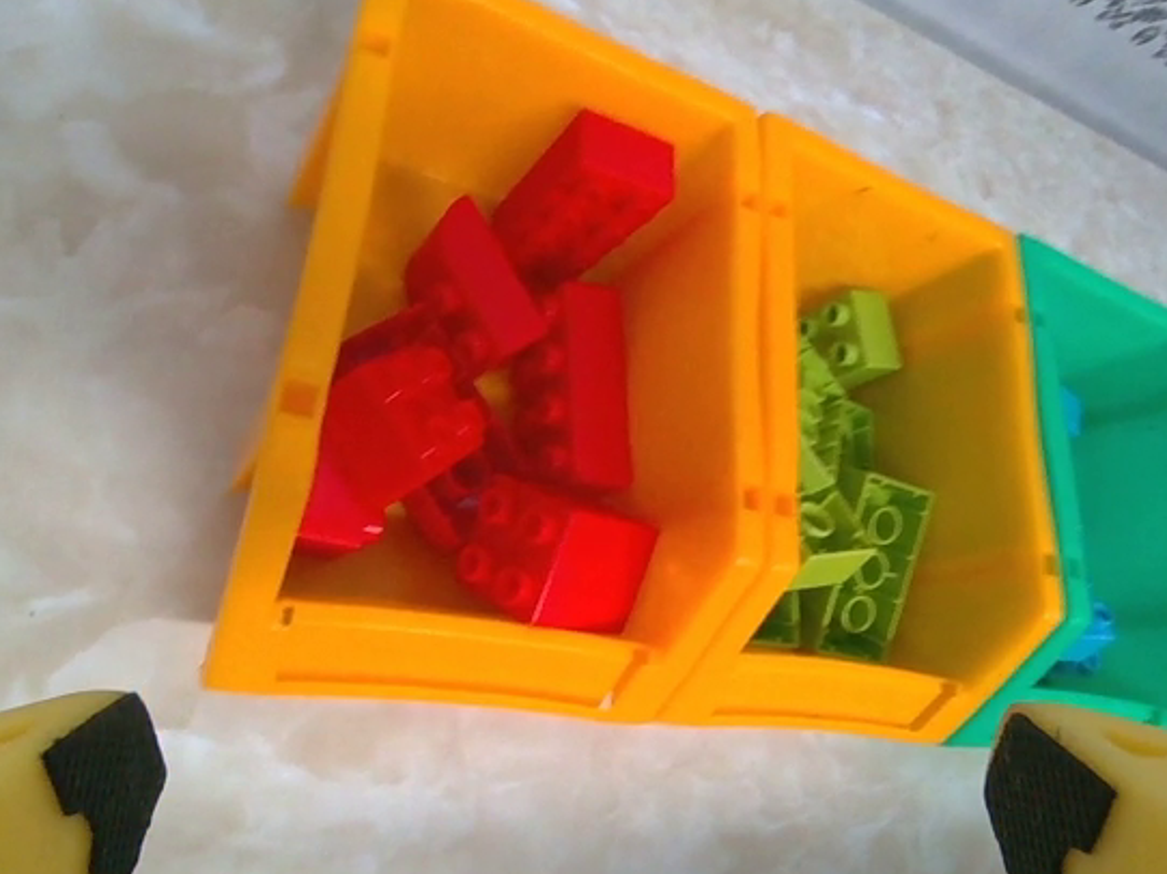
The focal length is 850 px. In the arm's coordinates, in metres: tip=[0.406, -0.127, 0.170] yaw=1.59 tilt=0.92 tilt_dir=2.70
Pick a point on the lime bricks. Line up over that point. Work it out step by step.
Lime bricks: pixel (858, 541)
Spot straight below the gripper: (267, 729)
Gap right in the picture ≈ 0.167 m
Gap up in the picture ≈ 0.059 m
Picture right, in the arm's axes = (cos(yaw), sin(yaw)) = (cos(1.59), sin(1.59)) = (-0.019, 1.000)
Picture up, in the arm's axes = (-sin(yaw), cos(yaw)) = (-1.000, -0.019)
Move = gap right * picture right + gap up * picture up = 0.167 * (-0.019, 1.000) + 0.059 * (-1.000, -0.019) = (-0.062, 0.166) m
New position = tip + move = (0.406, -0.127) + (-0.062, 0.166) = (0.344, 0.039) m
Length of the move = sqrt((-0.062)^2 + 0.166^2) = 0.177 m
Lined up before the move (within 0.02 m)? 0.177 >= 0.02, so no
